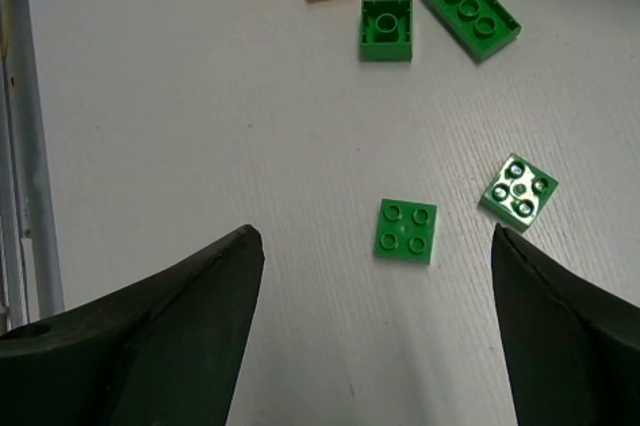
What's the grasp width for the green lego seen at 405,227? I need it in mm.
31 millimeters
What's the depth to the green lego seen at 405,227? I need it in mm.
296 millimeters
